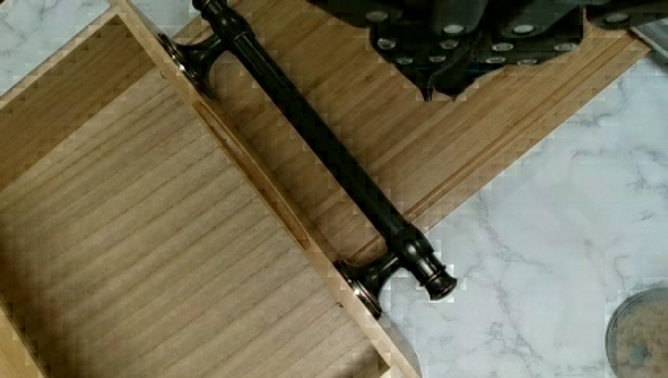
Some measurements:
From this vantage point, how far off is pixel (533, 355)? [m] -> 0.405 m.
Compute the norm of the vector from the dark metal bar handle at pixel (331, 158) to pixel (522, 87). [m] -> 0.184 m.
Pick the farther one: the dark metal bar handle at pixel (331, 158) or pixel (271, 139). -> Pixel (271, 139).
From the camera, how far is pixel (55, 62)? [m] -> 0.381 m.
How long would a straight line from pixel (533, 355) to pixel (55, 62) be? [m] -> 0.451 m.
how far pixel (271, 139) from pixel (95, 252)
[m] -> 0.190 m.
Is it more than 0.33 m from the camera to pixel (95, 252)? -> Yes.
What's the distance from my viewpoint to pixel (172, 240)? [m] -> 0.435 m.
